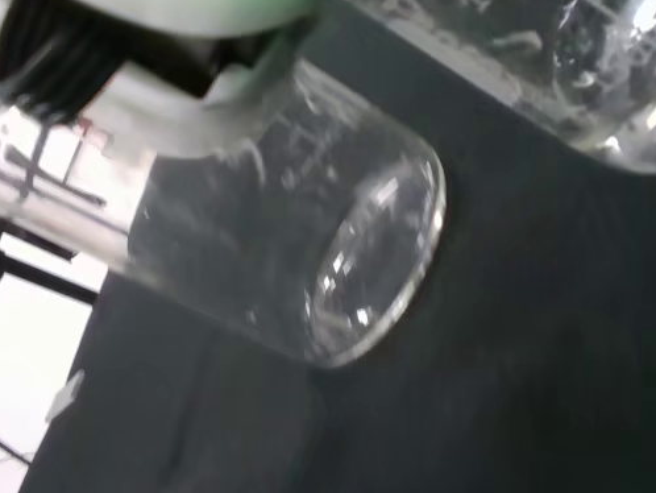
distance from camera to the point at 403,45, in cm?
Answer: It's roughly 25.9 cm from the lens.
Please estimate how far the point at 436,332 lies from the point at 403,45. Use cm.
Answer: It's about 12.4 cm.
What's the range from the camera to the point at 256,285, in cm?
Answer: Looks like 18.5 cm.
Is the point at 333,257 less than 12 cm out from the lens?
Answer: No.
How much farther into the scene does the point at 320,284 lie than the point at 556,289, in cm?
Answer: Roughly 4.7 cm farther from the camera.
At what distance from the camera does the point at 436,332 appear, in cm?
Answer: About 16.6 cm from the camera.
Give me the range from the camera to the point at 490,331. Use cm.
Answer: 15.1 cm or so.
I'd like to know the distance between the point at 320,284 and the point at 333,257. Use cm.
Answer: About 0.7 cm apart.
